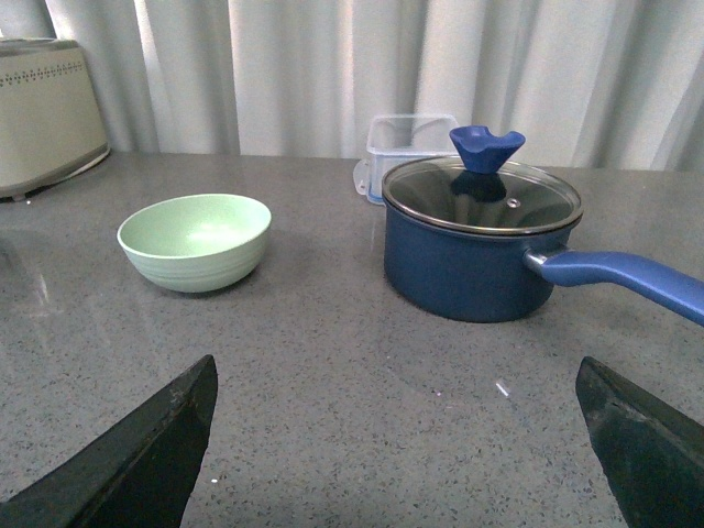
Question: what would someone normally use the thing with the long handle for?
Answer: it's normally used for cooking food on a stove.

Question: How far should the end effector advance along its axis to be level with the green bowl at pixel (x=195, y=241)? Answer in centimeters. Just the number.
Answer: 33.3

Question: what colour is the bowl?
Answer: the bowl is pale green.

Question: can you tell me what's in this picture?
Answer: a bowl, a lidded pot, a clear plastic container and part of a cream-coloured appliance sit on a speckled grey counter in front of a white curtain, with dark gripper fingers at the bottom.

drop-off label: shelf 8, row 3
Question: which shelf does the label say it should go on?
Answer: it should go on shelf 8.

